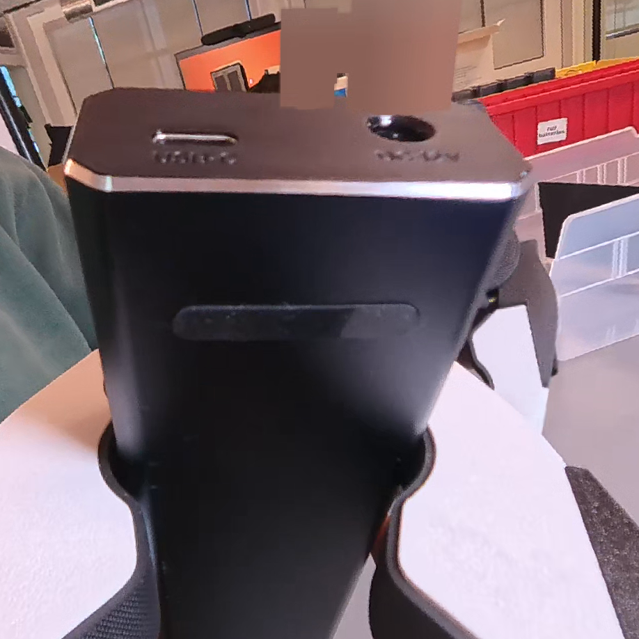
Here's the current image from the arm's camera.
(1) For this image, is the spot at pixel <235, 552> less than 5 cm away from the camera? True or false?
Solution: false
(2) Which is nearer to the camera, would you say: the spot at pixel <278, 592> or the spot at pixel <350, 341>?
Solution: spot at pixel <350, 341>
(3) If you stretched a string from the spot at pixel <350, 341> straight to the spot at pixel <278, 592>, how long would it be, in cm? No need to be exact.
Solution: 6
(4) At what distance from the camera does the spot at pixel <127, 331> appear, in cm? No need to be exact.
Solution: 7
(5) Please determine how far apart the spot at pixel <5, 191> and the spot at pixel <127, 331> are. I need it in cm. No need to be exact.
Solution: 36
